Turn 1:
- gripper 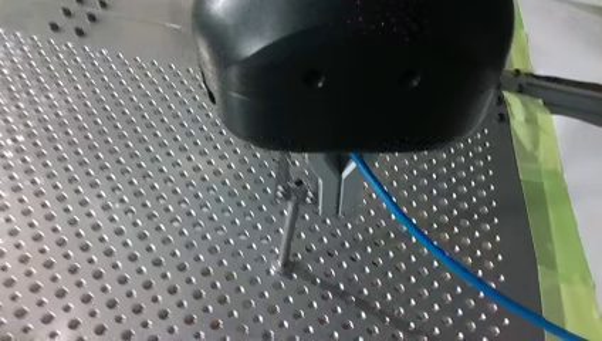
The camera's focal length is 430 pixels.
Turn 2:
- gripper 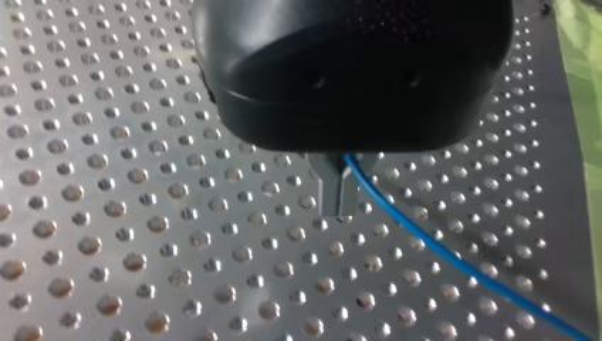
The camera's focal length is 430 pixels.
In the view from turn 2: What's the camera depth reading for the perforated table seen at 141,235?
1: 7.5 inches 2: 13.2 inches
1
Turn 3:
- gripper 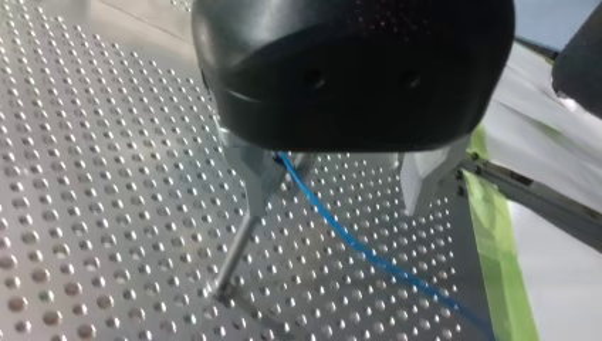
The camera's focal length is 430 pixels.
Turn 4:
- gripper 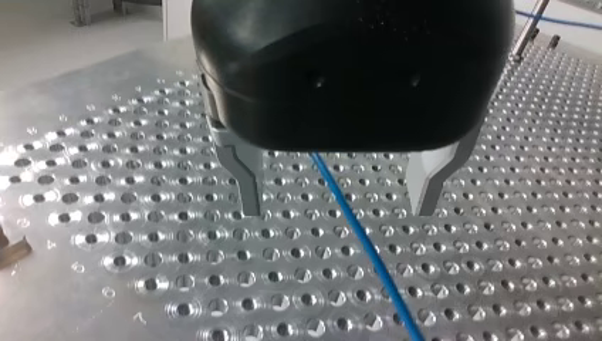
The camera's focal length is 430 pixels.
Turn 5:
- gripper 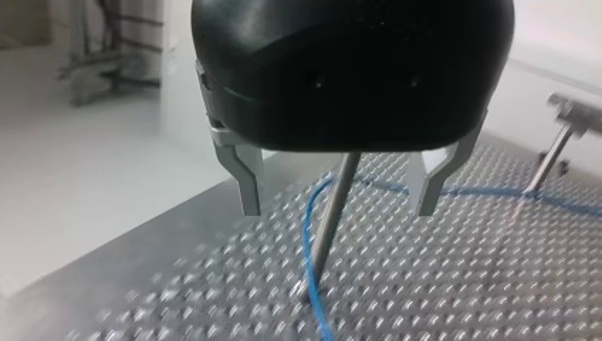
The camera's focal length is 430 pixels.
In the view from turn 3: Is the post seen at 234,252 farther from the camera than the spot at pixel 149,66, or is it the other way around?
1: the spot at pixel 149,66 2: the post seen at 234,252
1
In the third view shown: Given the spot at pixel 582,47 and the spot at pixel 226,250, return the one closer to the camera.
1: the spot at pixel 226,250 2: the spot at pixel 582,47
1
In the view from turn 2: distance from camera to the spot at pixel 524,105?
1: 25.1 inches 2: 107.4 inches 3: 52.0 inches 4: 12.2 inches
4
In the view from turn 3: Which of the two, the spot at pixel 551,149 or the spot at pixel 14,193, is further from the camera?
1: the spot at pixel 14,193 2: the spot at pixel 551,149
2
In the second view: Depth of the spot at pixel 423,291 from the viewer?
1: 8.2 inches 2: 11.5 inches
1
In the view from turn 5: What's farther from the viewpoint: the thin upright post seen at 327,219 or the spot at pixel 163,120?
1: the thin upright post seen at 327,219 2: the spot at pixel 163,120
2
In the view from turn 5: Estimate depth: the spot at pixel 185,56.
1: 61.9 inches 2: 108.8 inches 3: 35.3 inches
1
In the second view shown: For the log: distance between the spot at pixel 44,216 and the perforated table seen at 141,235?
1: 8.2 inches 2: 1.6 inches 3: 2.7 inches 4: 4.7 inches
2
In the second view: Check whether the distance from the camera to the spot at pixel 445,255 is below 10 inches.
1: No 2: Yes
2
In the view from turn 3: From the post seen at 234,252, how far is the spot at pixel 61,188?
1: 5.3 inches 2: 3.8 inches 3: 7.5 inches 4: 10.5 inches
1
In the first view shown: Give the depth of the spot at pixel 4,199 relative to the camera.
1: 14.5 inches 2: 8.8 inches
1
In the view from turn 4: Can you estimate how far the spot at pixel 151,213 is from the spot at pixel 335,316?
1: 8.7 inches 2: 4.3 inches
2
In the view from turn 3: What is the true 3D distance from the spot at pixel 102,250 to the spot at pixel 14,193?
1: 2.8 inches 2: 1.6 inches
1
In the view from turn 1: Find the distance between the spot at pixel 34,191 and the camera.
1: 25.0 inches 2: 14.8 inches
2
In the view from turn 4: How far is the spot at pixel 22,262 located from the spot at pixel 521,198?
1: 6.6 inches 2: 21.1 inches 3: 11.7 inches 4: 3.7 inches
3
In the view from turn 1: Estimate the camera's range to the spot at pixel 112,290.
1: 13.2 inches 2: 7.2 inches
1
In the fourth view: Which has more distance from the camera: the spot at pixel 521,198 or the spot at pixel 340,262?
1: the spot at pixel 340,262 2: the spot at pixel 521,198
2
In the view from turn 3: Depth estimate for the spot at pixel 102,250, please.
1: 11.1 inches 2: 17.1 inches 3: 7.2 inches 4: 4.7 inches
1
